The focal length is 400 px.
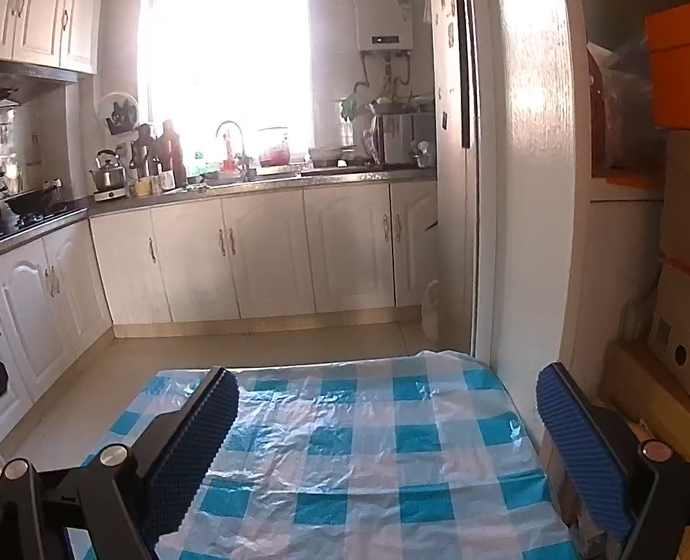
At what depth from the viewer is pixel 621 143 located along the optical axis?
35.8 cm

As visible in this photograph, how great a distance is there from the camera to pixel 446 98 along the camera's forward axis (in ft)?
4.058

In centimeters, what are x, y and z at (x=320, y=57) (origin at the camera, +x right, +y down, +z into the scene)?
(-16.9, -128.3, 206.3)

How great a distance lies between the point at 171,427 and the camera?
0.276 ft

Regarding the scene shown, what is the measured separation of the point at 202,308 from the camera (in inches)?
79.86

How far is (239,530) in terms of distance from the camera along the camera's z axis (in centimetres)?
35.4

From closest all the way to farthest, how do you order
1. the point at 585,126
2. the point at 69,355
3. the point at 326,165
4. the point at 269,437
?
the point at 585,126
the point at 269,437
the point at 69,355
the point at 326,165

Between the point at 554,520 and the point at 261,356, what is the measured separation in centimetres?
173.9

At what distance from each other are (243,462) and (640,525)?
0.492 m

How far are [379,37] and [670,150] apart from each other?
213.4cm

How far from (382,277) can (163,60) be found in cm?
196.1

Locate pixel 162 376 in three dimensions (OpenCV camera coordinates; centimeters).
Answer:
(-33.9, 17.7, 66.8)

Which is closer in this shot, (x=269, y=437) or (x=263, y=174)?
(x=269, y=437)

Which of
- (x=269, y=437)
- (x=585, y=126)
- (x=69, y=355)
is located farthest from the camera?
(x=69, y=355)

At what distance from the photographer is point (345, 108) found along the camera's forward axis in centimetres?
212.9

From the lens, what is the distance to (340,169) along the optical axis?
1968 millimetres

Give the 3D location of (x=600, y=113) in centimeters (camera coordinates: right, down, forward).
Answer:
(27.6, -18.2, 34.5)

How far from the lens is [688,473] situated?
53 mm

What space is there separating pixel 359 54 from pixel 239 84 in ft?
2.434

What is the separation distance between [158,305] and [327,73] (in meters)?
1.607

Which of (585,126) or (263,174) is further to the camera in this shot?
(263,174)

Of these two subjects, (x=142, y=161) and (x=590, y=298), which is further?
(x=142, y=161)

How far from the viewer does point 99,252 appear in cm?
193.3
